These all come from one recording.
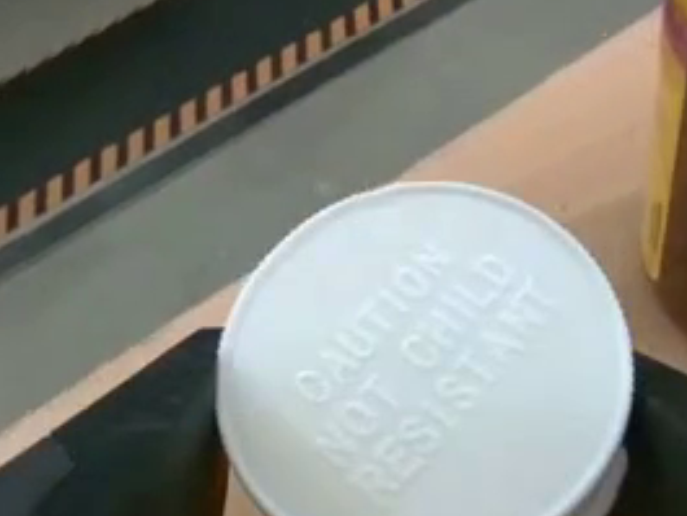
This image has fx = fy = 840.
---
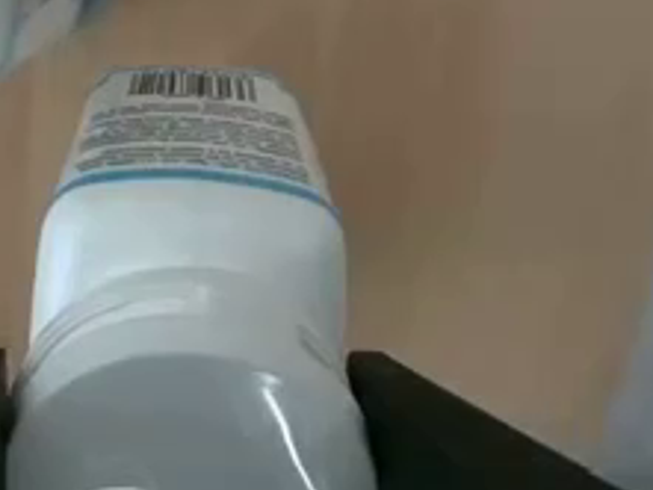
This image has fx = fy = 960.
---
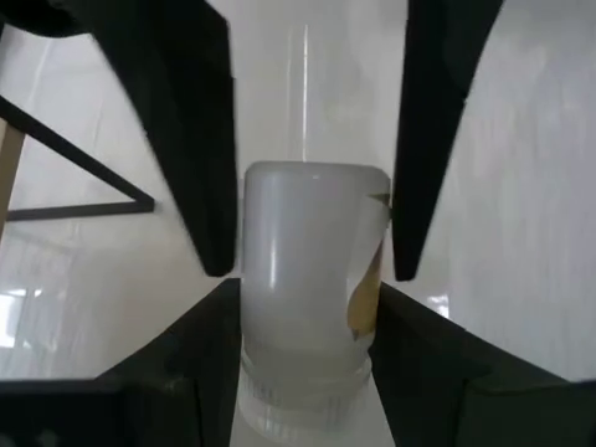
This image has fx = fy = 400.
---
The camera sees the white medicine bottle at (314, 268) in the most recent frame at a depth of 0.08 meters.
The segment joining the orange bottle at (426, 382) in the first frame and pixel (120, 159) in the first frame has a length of 1.71 meters.
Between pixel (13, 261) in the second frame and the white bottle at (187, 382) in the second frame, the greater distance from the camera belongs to pixel (13, 261) in the second frame.
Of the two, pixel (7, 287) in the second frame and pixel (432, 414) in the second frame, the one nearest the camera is pixel (432, 414) in the second frame.
